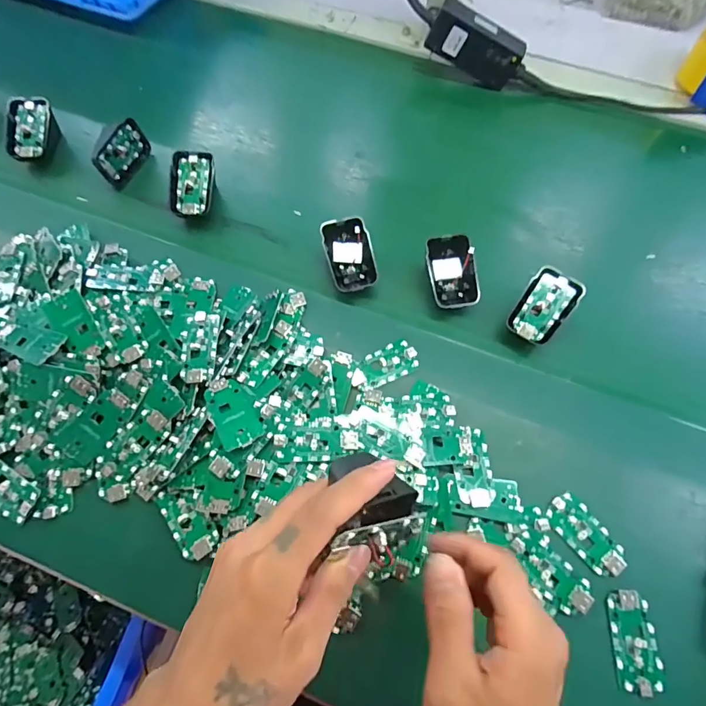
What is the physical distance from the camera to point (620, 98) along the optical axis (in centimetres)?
58.2

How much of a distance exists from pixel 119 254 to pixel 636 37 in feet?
2.450

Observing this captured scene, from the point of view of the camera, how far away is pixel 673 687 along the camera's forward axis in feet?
1.015

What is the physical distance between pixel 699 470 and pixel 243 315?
409 millimetres

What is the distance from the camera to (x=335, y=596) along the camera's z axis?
22.0cm

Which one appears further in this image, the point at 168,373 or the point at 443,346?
the point at 443,346

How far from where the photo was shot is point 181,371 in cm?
36.6

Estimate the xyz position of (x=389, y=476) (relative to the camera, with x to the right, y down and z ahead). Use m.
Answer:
(0.018, 0.062, 0.221)

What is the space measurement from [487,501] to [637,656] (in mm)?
144

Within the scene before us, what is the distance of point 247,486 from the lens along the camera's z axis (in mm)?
333

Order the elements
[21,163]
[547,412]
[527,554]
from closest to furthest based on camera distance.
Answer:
[527,554] → [547,412] → [21,163]

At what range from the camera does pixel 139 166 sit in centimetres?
49.8

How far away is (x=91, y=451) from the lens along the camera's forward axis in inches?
13.72

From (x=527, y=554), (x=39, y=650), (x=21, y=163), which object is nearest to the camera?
(x=527, y=554)

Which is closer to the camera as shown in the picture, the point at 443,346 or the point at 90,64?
the point at 443,346

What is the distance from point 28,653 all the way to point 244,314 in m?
0.590

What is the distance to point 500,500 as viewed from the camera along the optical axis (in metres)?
0.352

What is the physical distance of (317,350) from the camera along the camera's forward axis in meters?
0.378

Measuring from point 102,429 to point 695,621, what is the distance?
1.566 feet

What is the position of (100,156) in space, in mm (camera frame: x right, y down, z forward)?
(-264, -205, 454)

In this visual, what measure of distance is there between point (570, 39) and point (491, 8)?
121mm

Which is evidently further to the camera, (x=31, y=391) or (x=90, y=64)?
(x=90, y=64)

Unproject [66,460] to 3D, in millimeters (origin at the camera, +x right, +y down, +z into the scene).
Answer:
(-230, 86, 347)
